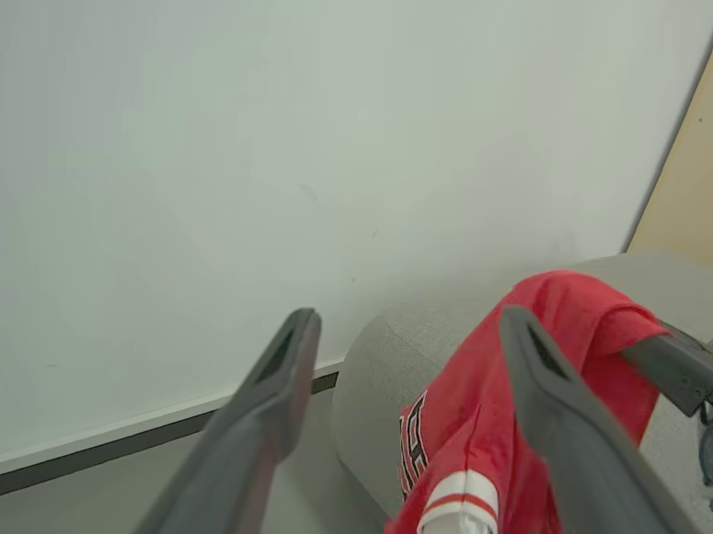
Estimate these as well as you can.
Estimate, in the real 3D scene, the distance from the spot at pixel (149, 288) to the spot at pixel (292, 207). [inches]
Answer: 9.3 in
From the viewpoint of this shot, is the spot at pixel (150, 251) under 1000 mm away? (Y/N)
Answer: Y
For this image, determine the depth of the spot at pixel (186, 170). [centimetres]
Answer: 61.2 cm
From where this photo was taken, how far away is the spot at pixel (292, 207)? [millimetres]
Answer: 724 mm
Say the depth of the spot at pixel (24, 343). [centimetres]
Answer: 57.9 cm
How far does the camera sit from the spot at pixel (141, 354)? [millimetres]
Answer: 677 mm
